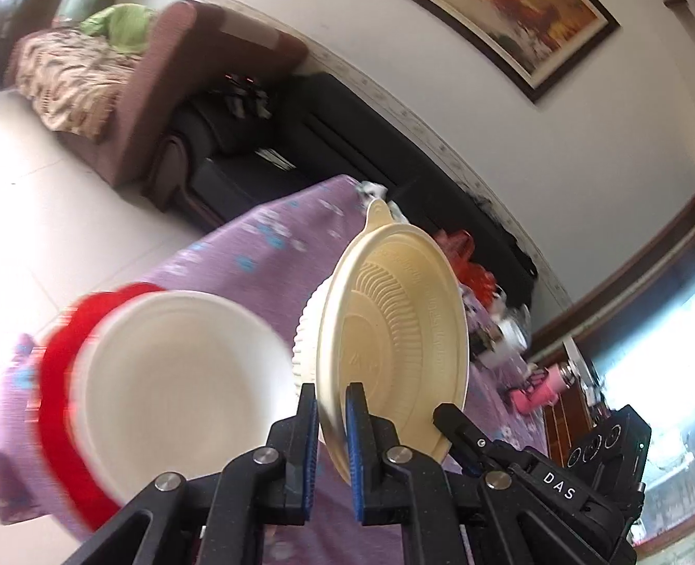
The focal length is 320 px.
Based on this photo, what's the distance between the point at [303, 219] and the point at [288, 497] in centimetres? Answer in JSON.
=> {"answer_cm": 49}
How far does the point at [312, 45] sit from the point at [515, 96] in centimetres? Answer in JSON.
=> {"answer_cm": 122}
The point at [288, 497] and the point at [312, 45]: how much farther off is the second one in centimetres? Answer in JSON.
=> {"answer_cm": 148}
Work out how far the point at [547, 195] is from the point at [286, 169]. I need it in centimetres. Answer in JSON.
=> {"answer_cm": 153}
Camera-to-point at [78, 239] range in centimetres? Answer in JSON.
=> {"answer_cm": 92}
Ranking the point at [547, 195] and the point at [303, 219] by distance from the camera, which comes out farther? Answer in JSON.
=> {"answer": "point at [547, 195]"}
Let me know the depth of the point at [286, 169]. I need it in centimetres. Answer in JSON.
=> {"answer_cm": 148}
